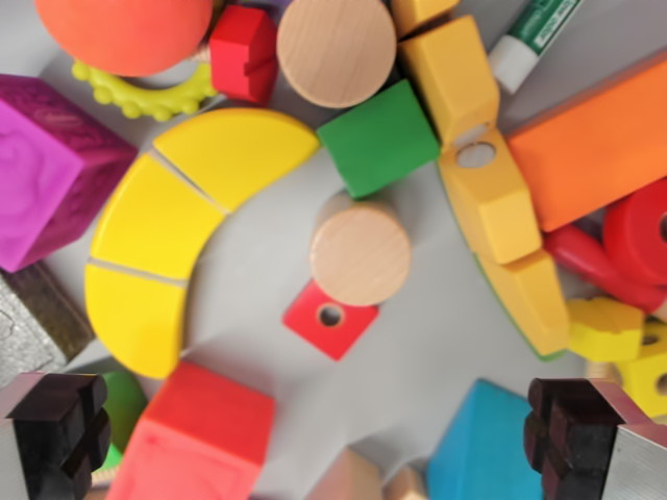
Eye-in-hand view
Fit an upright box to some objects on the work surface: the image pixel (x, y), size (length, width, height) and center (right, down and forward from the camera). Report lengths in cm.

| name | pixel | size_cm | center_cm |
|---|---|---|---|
| yellow curved block | [448, 65] | [4.2, 2.4, 4.8] | [4.5, -6.6, 21.1] |
| yellow curved block | [491, 203] | [4.8, 2.7, 4.5] | [6.3, -2.3, 22.4] |
| yellow curved block | [528, 288] | [4.4, 2.3, 4.5] | [8.5, 1.9, 23.5] |
| yellow curved block | [231, 155] | [5.2, 3.9, 3.4] | [-3.7, -4.5, 22.5] |
| yellow curved block | [154, 222] | [4.8, 4.0, 3.4] | [-7.3, -1.3, 23.5] |
| yellow curved block | [140, 320] | [5.1, 4.0, 3.1] | [-8.9, 3.1, 24.9] |

